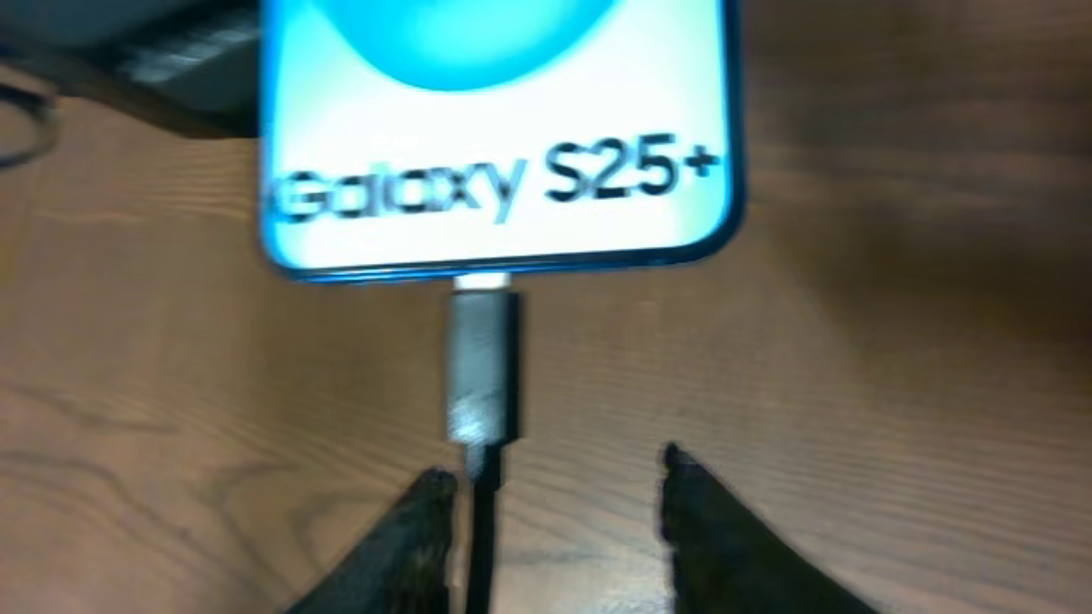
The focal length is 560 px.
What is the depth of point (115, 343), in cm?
50.9
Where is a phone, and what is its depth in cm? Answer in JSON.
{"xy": [502, 135], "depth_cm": 7.8}
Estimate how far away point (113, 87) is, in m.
0.107
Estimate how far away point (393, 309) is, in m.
0.368
